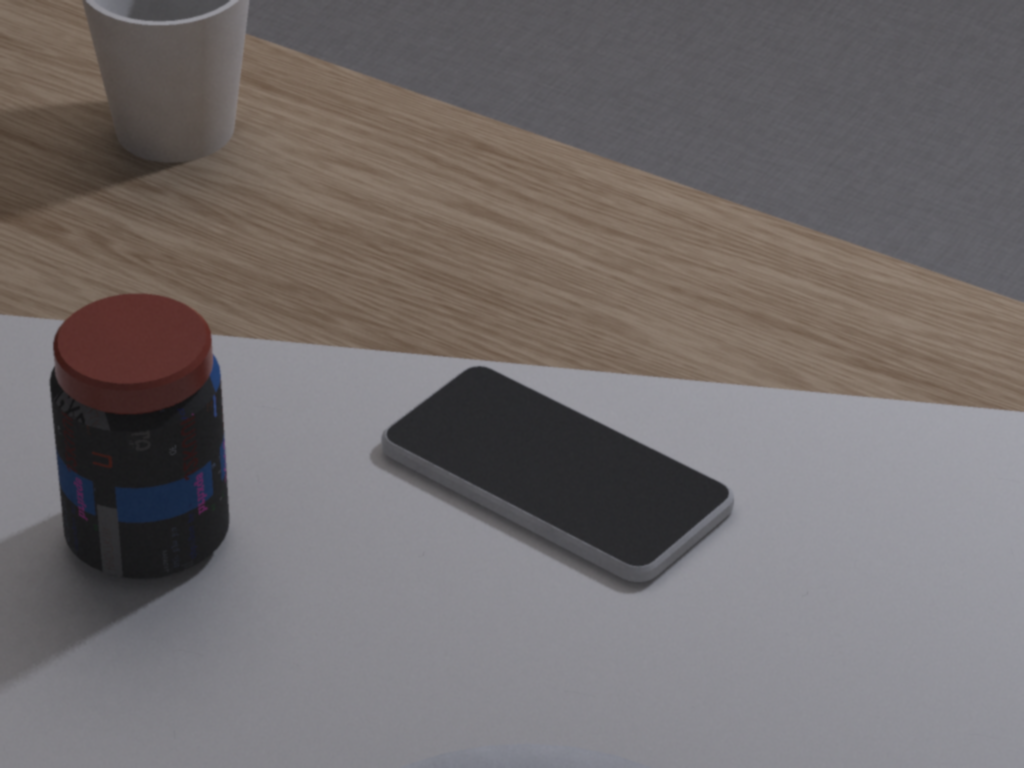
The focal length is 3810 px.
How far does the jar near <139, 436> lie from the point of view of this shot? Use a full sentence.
The jar near <139, 436> has a depth from the camera of 1.47 meters.

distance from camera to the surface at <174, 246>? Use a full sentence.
The depth of the surface at <174, 246> is 1.70 meters.

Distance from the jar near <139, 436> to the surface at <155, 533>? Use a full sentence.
The surface at <155, 533> and the jar near <139, 436> are 0.05 meters apart.

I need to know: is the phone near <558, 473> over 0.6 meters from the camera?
Yes.

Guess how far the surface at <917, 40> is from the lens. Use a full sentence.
In camera coordinates, the surface at <917, 40> has a depth of 3.30 meters.

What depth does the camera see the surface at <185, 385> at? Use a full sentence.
The depth of the surface at <185, 385> is 1.47 meters.

